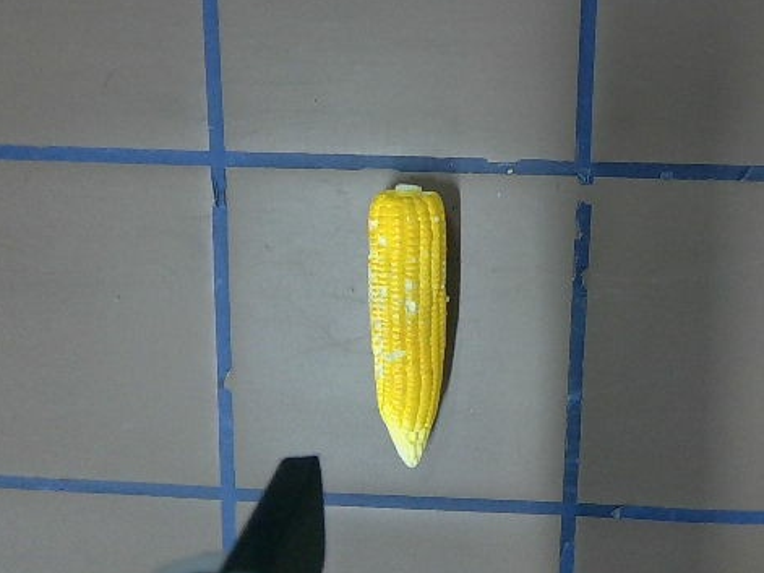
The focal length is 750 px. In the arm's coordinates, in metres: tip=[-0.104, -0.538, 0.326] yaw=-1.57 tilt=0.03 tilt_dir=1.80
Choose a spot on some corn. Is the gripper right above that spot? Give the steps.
Corn: pixel (406, 215)
Going straight down, the gripper lands at: (526, 228)
Offset right in the picture ≈ -0.071 m
Offset up in the picture ≈ 0.017 m
Picture right, in the arm's axes = (cos(yaw), sin(yaw)) = (cos(-1.57), sin(-1.57)) = (0.001, -1.000)
Picture up, in the arm's axes = (-sin(yaw), cos(yaw)) = (1.000, 0.001)
Move = offset right · picture right + offset up · picture up = -0.071 · (0.001, -1.000) + 0.017 · (1.000, 0.001) = (0.017, 0.071) m
Goal = tip + move = (-0.104, -0.538) + (0.017, 0.071) = (-0.087, -0.467) m
Length of the move = √(0.017² + 0.071²) = 0.073 m
Lined up (within 0.02 m)? 0.073 ≥ 0.02, so no
